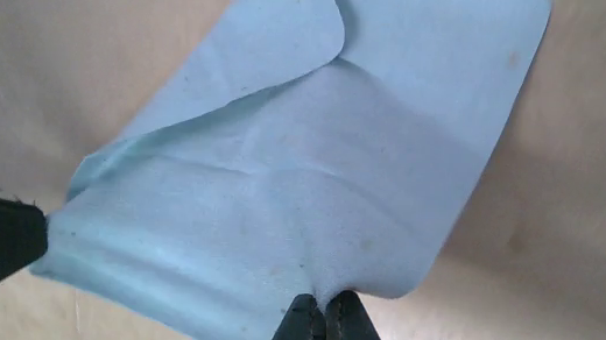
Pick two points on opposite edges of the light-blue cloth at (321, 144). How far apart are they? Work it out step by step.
True size ~ 10.5 cm
Opposite edges: (178, 72), (458, 213)
Size in pixels = sqrt((458 - 178)**2 + (213 - 72)**2) = 313 px
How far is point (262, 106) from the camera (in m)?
0.146
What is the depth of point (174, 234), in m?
0.144
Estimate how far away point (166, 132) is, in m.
0.159
